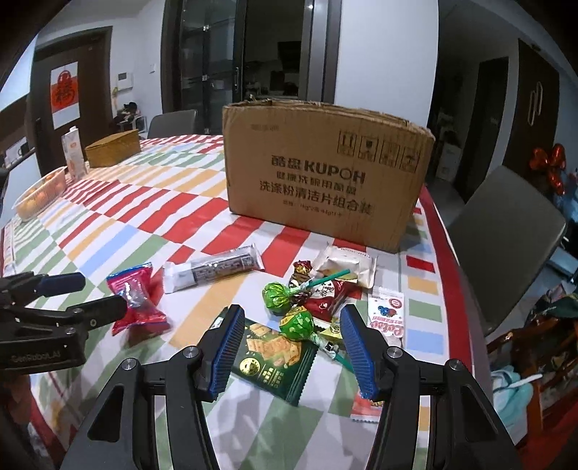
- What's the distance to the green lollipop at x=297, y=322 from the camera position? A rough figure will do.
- 155 mm
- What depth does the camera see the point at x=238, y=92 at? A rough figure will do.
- 1353 mm
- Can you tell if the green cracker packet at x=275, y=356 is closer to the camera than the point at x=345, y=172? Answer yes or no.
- Yes
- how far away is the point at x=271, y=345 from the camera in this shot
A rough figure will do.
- 157 mm
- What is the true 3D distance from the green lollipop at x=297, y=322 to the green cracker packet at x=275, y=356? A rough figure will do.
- 31 mm
